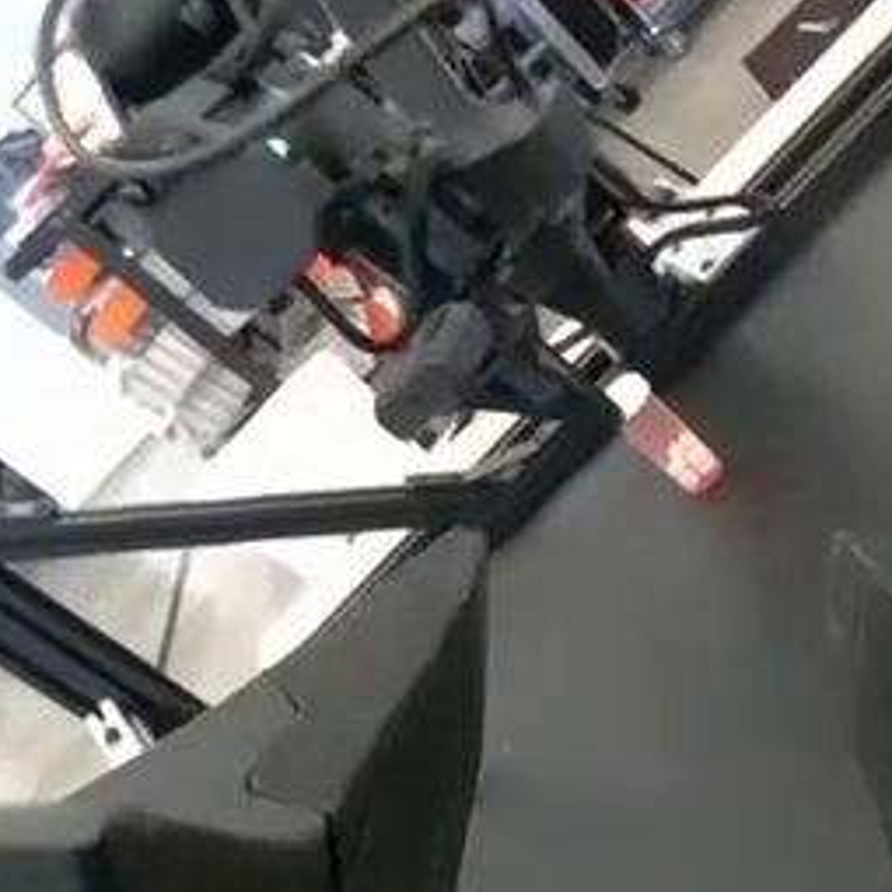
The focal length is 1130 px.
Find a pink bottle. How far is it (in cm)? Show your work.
Location: (655, 428)
Endpoints: (611, 385), (712, 487)
Apparent span = √((712 − 611)² + (487 − 385)²) = 144 px
True span ≈ 6.6 cm
Depth = focal length × true span ÷ apparent span = 1130 × 6.6 ÷ 144 = 51.8 cm
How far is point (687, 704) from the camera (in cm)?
43.0
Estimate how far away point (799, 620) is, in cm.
41.6
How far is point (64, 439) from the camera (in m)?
4.92
